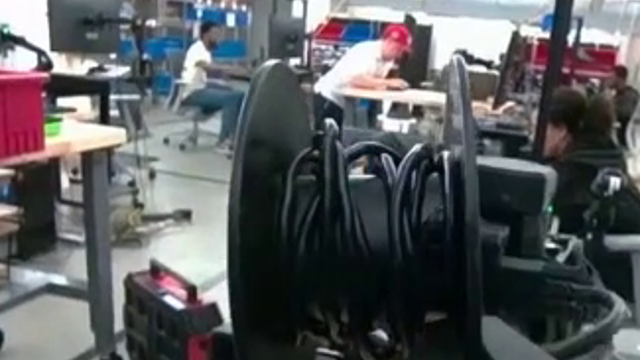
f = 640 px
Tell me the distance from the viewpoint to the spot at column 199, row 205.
4.98 m.
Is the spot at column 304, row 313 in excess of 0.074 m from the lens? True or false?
True.
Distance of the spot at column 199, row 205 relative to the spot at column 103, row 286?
2.55 m.
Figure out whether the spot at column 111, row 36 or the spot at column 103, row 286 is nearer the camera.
The spot at column 103, row 286.
